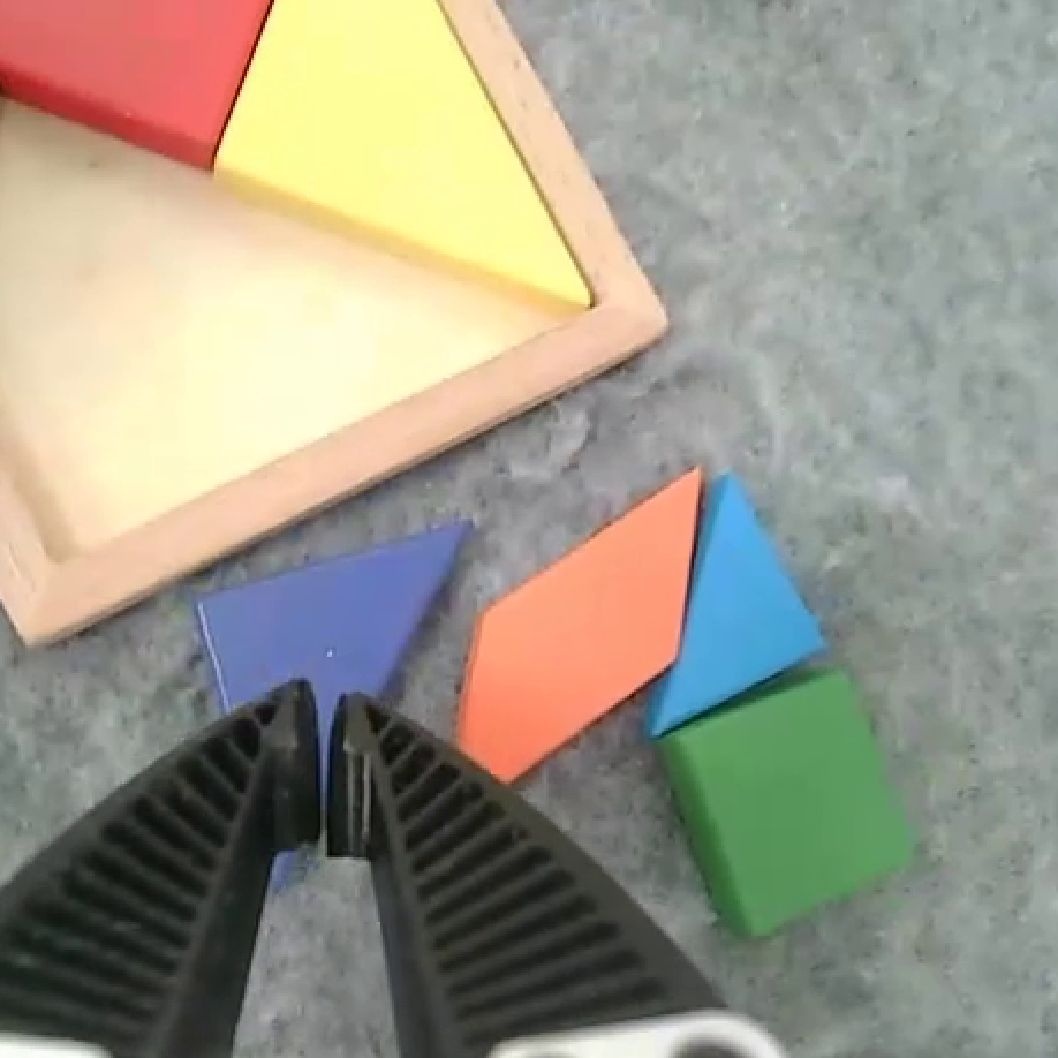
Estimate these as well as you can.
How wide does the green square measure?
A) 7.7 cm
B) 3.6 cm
B
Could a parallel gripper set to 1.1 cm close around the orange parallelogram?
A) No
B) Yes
A
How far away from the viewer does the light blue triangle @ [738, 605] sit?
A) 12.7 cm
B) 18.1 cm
B
